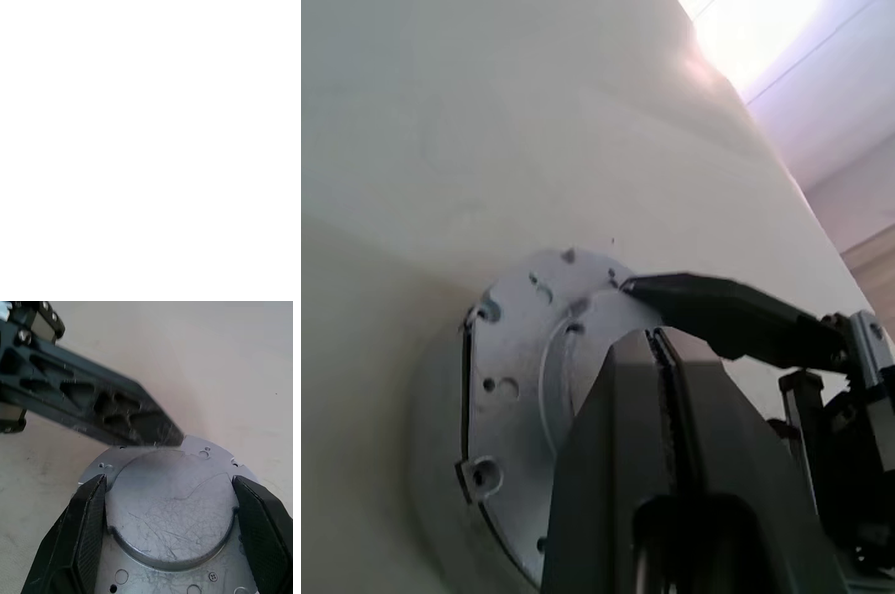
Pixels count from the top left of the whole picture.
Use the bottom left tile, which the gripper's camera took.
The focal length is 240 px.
Question: Quick check: how far is the point at (149, 430) from the lid at (170, 514) in centimeters? A rough figure will do.
Answer: 3

Question: Quick check: how far is the point at (108, 441) from the point at (202, 513) in centimeters? A rough figure will do.
Answer: 5

Question: Quick check: how far is the point at (102, 409) from the point at (179, 569) in centimeters? A rough figure will do.
Answer: 6

Question: Quick check: how far is the point at (137, 474) from the point at (27, 495) in centimeters? A rough figure will do.
Answer: 7

Question: Distance of the lid at (170, 514) from the lens in centimeters? A rough figure will do.
Answer: 9

Question: Distance of the point at (102, 409) from the lens in centimeters? A rough figure will do.
Answer: 8

